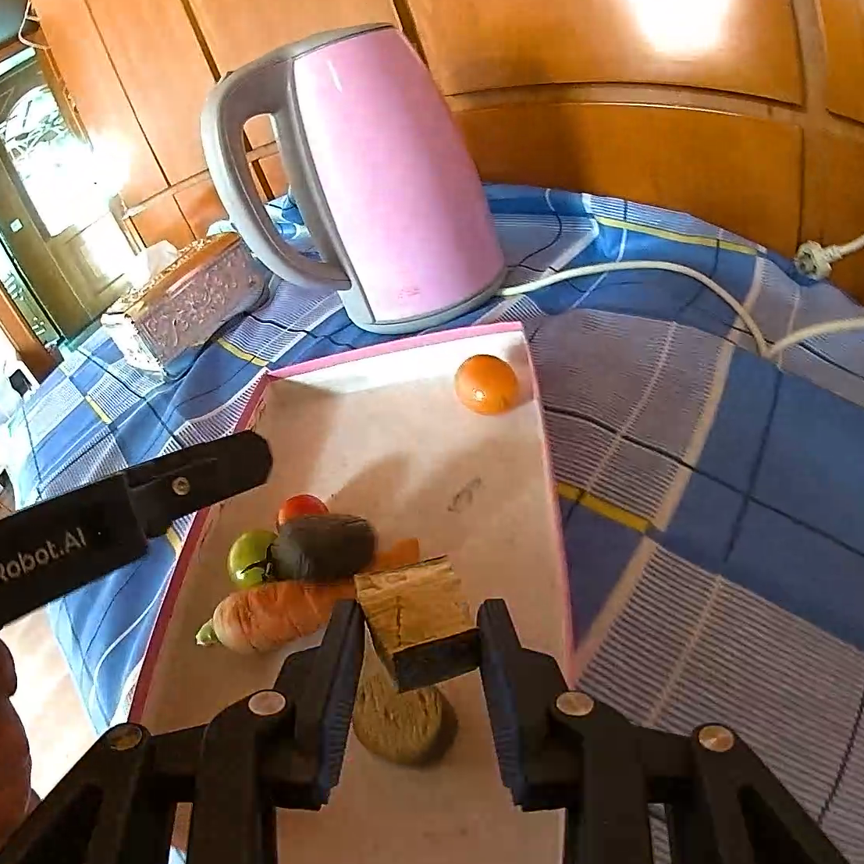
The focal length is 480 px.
Operator: depth from camera for the wood block
Use inches.
Robot: 5 inches.
Operator: Along the viewing direction, how far away is the cloth in inches?
Robot: 8 inches.
Operator: Does the width of the wood block exceed 0.4 inches? Return a boolean.
Robot: True
Operator: What distance is the carrot from the camera at in inches?
Robot: 8 inches.
